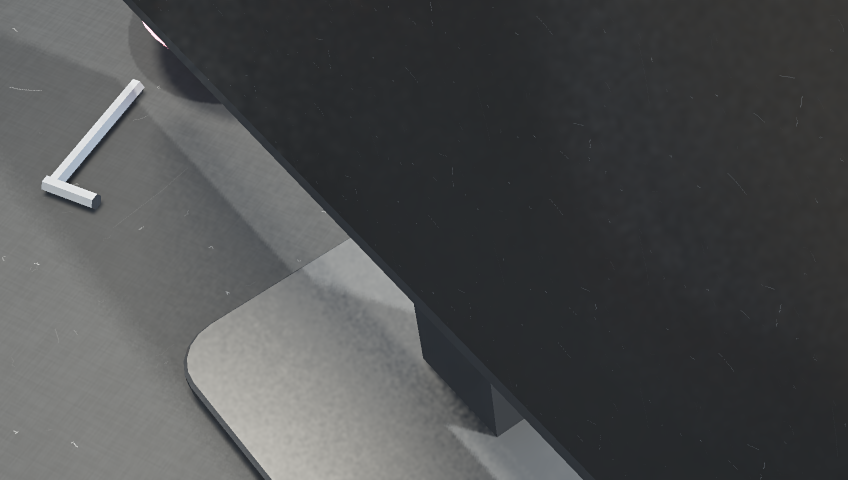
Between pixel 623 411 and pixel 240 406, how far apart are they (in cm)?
24.4

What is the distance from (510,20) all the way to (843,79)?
0.141 m

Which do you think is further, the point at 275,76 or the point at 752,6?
the point at 275,76

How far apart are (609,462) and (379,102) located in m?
0.153

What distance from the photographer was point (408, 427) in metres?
0.745

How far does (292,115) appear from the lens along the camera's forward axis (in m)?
0.705

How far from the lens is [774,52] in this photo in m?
0.379

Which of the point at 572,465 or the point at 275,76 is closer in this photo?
the point at 572,465

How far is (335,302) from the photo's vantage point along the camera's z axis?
2.604ft

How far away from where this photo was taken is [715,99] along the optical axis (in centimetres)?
41.1

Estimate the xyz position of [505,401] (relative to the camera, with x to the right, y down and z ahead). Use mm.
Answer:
(35, 69, 723)

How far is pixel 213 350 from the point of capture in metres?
0.783

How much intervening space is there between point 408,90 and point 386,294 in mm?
228

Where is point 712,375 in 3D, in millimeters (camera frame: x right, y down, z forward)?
(84, 40, 496)

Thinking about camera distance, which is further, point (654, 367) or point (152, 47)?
point (152, 47)

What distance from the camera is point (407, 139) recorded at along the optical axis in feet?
1.986

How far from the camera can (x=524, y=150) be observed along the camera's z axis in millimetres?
524
